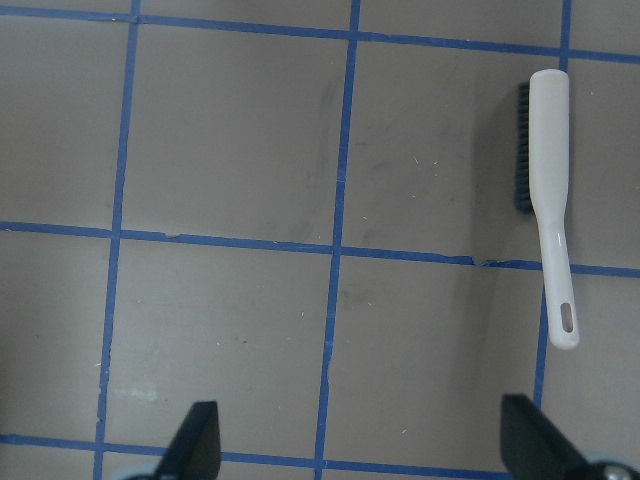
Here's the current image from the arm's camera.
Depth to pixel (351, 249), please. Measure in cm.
It's roughly 51.2 cm from the lens.
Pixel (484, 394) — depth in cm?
Pixel (484, 394) sits about 51.4 cm away.
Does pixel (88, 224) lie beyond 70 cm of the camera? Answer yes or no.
No
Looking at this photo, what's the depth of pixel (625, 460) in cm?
Around 51.6 cm.
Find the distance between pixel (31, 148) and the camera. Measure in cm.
That's 51.0 cm.
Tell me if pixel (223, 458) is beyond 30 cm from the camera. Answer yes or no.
Yes
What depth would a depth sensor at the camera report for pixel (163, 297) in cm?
Its depth is about 51.2 cm.
